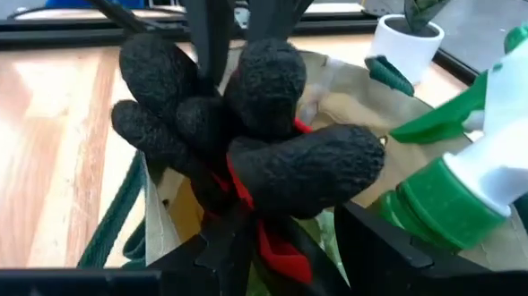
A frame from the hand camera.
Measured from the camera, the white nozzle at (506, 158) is 102 millimeters away.
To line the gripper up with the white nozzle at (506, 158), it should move 76 millimeters right and 20 millimeters up.
